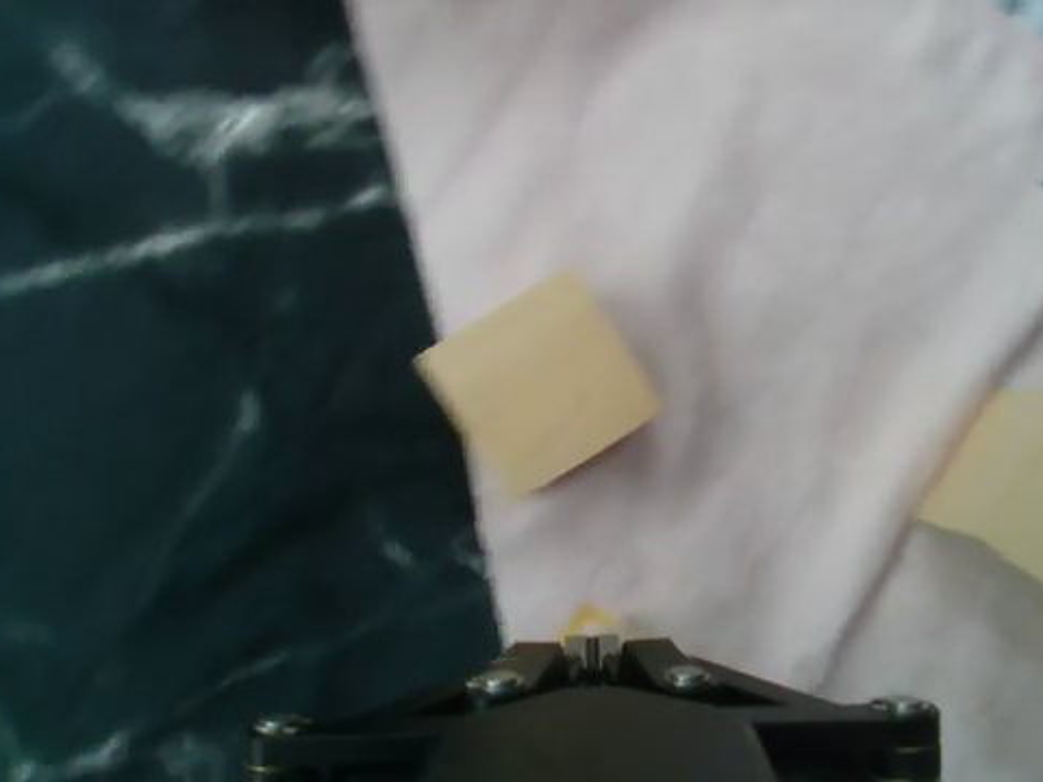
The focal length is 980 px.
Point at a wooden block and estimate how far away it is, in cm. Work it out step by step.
Pixel: (533, 376)
Endpoints: (462, 433), (618, 334)
Size in the image = sqrt((618 - 462)^2 + (433 - 334)^2) = 185 px
Actual size ≈ 6.1 cm
Distance = focal length * actual size / size in the image = 980 * 6.1 / 185 = 32.3 cm
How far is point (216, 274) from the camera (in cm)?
37.7
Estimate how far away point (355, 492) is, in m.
0.38
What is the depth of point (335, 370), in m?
0.38
